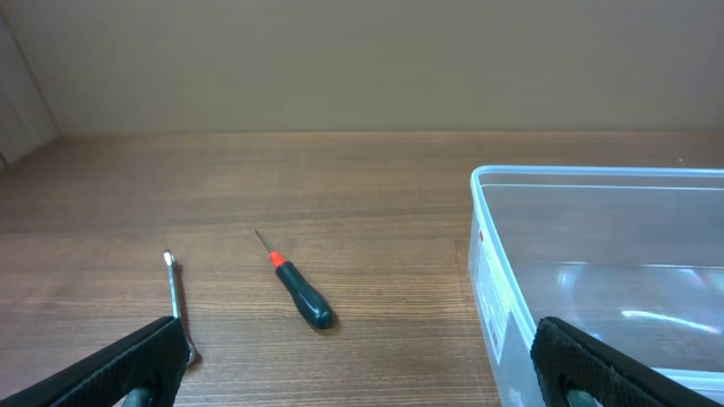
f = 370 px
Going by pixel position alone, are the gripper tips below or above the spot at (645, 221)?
Below

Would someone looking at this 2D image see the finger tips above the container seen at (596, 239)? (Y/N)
N

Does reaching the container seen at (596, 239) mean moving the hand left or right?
Right

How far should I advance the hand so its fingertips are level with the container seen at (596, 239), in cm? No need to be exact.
21 cm

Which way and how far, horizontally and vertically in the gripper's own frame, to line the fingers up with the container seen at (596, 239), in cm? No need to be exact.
Right by 21 cm, down by 10 cm

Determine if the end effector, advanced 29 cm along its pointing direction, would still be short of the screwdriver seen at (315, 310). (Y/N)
N

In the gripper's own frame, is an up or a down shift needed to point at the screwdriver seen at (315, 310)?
Down

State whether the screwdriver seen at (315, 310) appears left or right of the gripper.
Left

